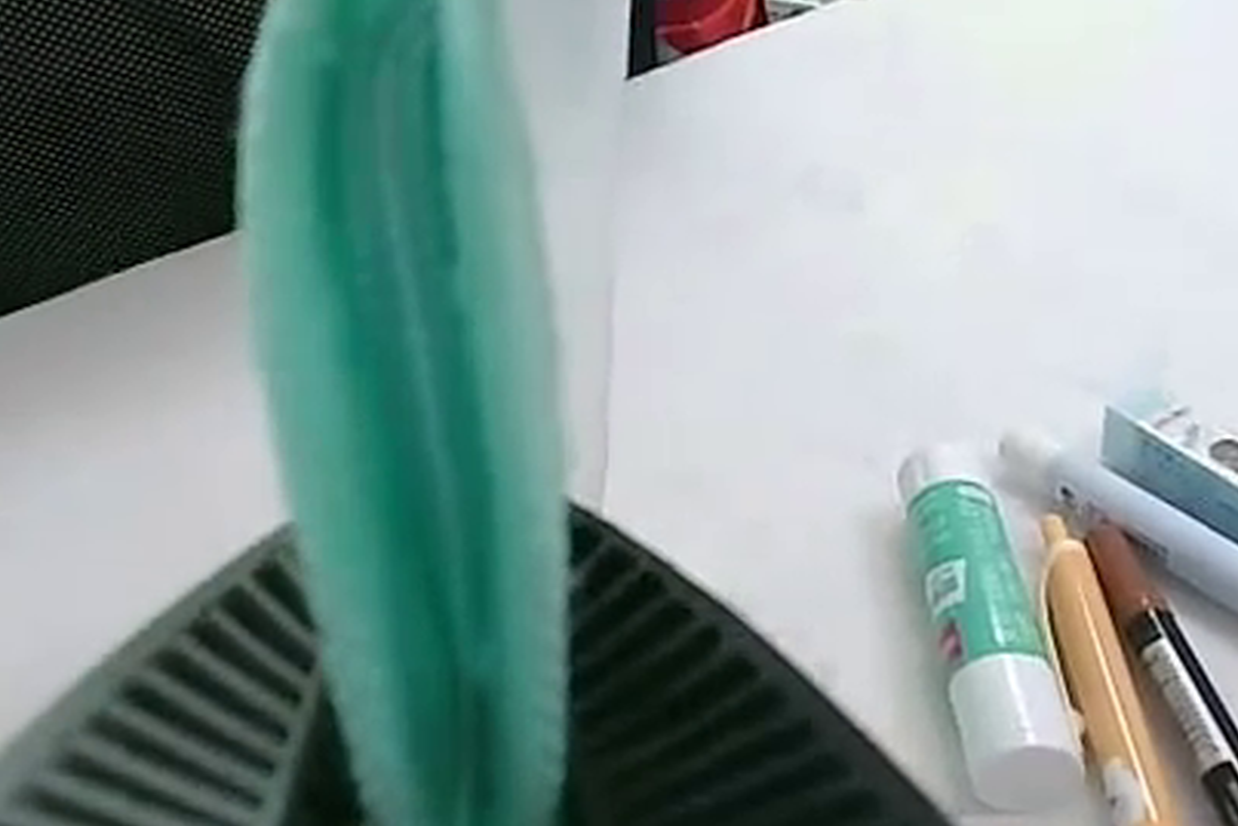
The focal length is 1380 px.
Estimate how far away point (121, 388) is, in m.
0.428
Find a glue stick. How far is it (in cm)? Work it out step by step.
Position in the image: (981, 591)
Edges: (939, 449), (1036, 808)
Size in pixels = √((1036 - 939)² + (808 - 449)²) = 372 px
Physical size ≈ 7.9 cm
Depth = focal length · physical size / size in pixels = 1380 · 7.9 / 372 = 29.3 cm
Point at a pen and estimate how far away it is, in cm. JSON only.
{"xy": [1221, 763], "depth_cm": 24.6}
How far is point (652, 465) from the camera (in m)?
0.350
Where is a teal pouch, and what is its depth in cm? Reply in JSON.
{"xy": [431, 256], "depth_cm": 10.2}
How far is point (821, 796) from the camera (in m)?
0.091
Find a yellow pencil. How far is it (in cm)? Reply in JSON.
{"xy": [1119, 781], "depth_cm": 24.6}
